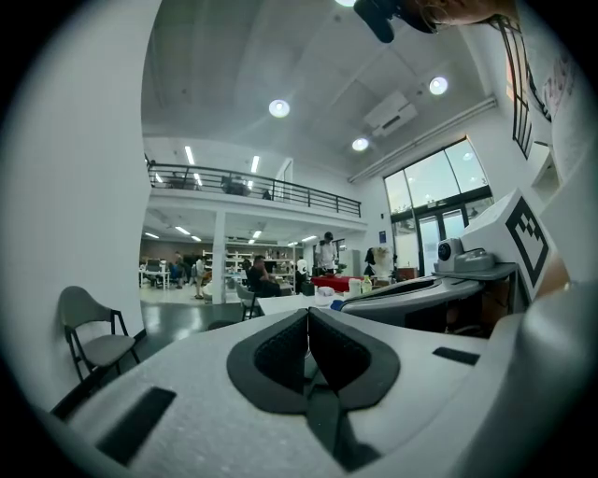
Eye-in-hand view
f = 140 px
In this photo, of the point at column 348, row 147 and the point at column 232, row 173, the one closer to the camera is the point at column 232, row 173.
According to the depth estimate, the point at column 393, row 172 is 4.90 m from the camera.
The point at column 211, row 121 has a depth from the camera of 3.22 m.
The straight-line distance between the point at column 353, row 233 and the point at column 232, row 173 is 5.44 m.
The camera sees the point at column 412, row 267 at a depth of 3.87 m.
